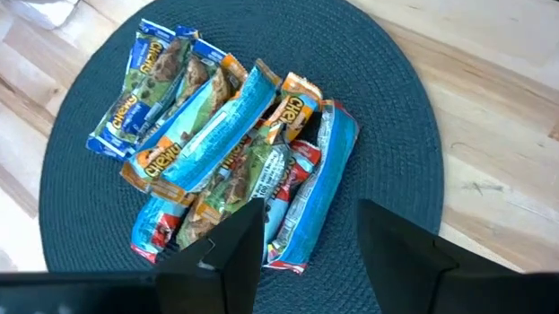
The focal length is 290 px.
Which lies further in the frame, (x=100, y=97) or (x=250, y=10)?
(x=100, y=97)

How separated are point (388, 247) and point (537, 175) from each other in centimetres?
19.7

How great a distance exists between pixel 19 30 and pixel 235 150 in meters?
0.35

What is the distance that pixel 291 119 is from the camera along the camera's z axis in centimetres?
22.2

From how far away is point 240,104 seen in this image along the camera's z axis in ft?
0.74

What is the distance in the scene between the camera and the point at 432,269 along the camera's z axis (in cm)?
6.0

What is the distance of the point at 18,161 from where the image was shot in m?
0.33

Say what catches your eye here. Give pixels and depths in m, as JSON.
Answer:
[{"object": "granola bars", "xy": [233, 152], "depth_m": 0.234}]

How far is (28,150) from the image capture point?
12.87 inches

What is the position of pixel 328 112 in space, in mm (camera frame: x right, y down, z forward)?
(36, -33, 213)

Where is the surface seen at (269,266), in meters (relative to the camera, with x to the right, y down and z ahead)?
(-0.007, 0.079, 0.209)

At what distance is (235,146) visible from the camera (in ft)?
0.77

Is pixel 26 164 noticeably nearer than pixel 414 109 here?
No

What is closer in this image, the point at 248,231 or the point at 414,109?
the point at 248,231

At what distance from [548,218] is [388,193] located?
0.350 feet

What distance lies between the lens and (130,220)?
275 mm

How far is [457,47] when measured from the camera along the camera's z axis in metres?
0.23

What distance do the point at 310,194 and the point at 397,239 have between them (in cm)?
12.7
